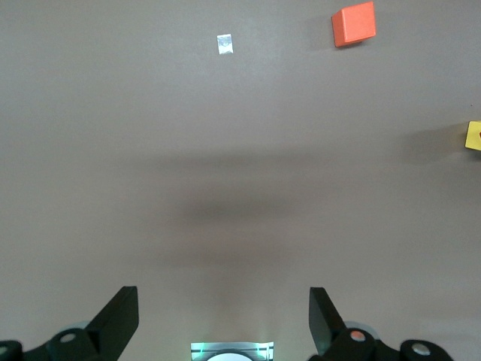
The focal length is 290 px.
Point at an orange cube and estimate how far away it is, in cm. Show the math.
Position in the image: (355, 22)
Opposite edges: (333, 29), (374, 19)
Size in pixels = sqrt((374 - 333)**2 + (29 - 19)**2) = 42 px
Physical size ~ 6.3 cm
Depth = focal length * physical size / size in pixels = 290 * 6.3 / 42 = 43.5 cm
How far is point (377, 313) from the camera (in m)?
0.666
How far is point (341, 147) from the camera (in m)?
0.549
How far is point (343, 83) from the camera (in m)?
0.516
